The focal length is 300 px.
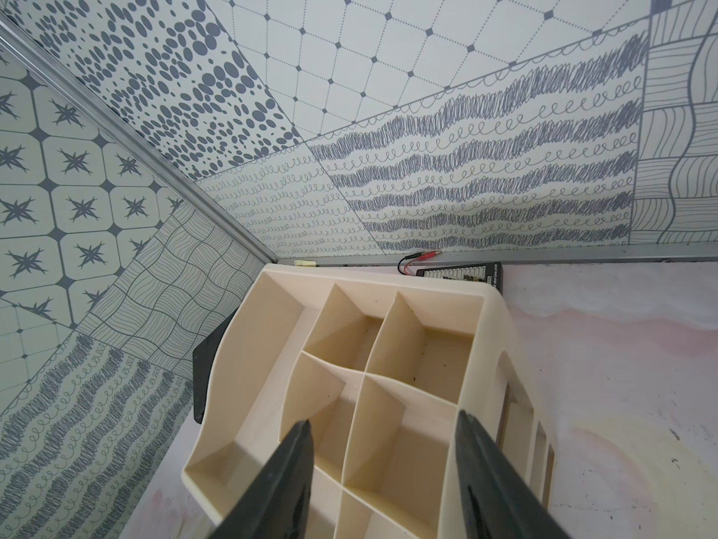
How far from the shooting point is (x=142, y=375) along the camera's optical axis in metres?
0.67

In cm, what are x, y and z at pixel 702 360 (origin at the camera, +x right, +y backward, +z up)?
(35.0, -28.2, -8.7)

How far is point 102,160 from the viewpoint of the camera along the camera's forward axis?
0.62 metres

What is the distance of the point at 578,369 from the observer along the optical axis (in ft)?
1.11

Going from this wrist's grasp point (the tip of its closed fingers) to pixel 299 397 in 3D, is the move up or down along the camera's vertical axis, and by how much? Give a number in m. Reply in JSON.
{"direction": "down", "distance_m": 0.028}

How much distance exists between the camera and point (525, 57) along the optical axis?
10.81 inches

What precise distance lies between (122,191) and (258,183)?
0.28 metres

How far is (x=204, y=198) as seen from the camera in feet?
2.45

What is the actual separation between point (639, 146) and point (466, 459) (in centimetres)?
37.6

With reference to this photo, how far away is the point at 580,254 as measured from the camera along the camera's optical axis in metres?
0.42

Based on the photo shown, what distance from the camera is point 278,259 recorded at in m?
0.89

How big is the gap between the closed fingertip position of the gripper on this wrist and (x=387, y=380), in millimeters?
60

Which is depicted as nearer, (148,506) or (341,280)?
(341,280)

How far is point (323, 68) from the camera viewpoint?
369 millimetres

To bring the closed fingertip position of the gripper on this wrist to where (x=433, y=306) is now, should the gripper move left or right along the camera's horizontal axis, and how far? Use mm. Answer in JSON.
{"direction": "right", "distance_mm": 36}

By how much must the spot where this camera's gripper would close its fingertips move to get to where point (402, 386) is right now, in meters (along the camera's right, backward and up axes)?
(0.014, -0.053, -0.005)

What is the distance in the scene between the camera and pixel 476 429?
8.4cm

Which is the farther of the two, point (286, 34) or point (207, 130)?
point (207, 130)

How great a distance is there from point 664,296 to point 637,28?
269 millimetres

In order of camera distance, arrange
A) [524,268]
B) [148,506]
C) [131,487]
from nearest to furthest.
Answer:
[524,268] < [148,506] < [131,487]

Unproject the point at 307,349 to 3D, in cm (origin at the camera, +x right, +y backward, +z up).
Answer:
(-3.3, -20.0, -4.8)

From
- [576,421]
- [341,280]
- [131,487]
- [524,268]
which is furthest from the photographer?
[131,487]

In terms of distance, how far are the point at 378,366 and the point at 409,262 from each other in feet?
1.40

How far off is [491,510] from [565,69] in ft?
1.14

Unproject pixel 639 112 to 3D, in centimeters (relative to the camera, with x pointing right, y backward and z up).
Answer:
(27.2, -27.0, 14.2)

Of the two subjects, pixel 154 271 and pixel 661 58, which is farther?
pixel 154 271

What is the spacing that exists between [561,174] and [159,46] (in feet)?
1.87
